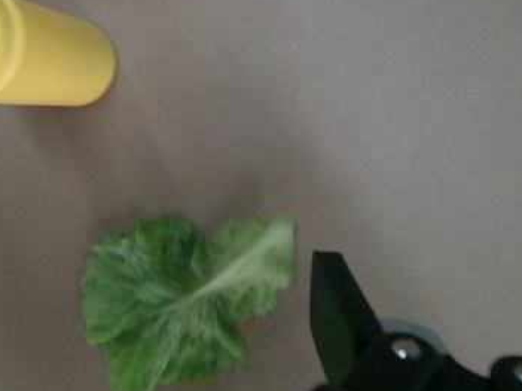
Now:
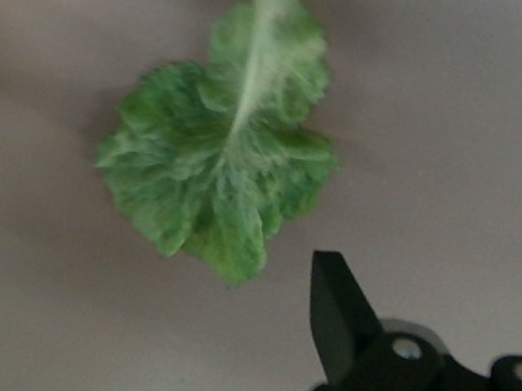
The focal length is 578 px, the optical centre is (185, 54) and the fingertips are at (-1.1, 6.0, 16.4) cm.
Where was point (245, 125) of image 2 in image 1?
[205, 296]
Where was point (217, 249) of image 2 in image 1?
[121, 364]
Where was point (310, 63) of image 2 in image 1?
[271, 288]
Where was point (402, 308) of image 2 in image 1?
out of view
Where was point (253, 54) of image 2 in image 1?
[244, 257]
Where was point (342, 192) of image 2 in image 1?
[228, 389]
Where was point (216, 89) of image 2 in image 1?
[204, 260]
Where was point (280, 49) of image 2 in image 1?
[262, 267]
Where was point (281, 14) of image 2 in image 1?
[278, 247]
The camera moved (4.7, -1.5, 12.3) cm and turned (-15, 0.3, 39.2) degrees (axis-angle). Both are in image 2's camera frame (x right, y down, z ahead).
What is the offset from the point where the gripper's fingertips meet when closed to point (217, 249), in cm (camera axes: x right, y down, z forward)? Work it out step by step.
Same point in image 1: (121, 364)
Lens distortion: small
Without the rotation = (121, 364) rotated by (15, -0.3, -39.2) degrees = (268, 175)
Disparity in y = 175 − 249 = -74 px
Pixels from centre = 175 − 54 = 121 px
Depth = (focal length × move down − pixels from centre × move ahead) ÷ disparity = (578 × (-1.5) − 121 × 12.3) ÷ (-74) = (-867 − 1488.3) ÷ (-74) = -2355.3 ÷ (-74) = 31.8 cm
Right of the camera = (x − centre x) × depth ÷ focal length = (217 − 185) × 31.8 ÷ 578 = 1.8 cm
Down from the camera = (y − centre y) × depth ÷ focal length = (249 − 54) × 31.8 ÷ 578 = 10.7 cm
From the fingertips = (right, down, depth) − fingertips = (1.8, 10.7, 31.8) − (-1.1, 6.0, 16.4) = (2.9, 4.7, 15.4) cm
Is that point where the fingertips would close? no
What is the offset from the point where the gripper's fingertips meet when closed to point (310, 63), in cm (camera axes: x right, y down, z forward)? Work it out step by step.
Same point in image 1: (271, 288)
Lens distortion: small, but the point shifts too little to triangulate reliably
Depth by eye ≈ 27.0 cm
Right of the camera = (x − centre x) × depth ÷ focal length = (310 − 185) × 27.0 ÷ 578 = 5.8 cm
Down from the camera = (y − centre y) × depth ÷ focal length = (63 − 54) × 27.0 ÷ 578 = 0.4 cm
From the fingertips = (right, down, depth) − fingertips = (5.8, 0.4, 27.0) − (-1.1, 6.0, 16.4) = (6.9, -5.6, 10.6) cm
Is that point where the fingertips would close? no
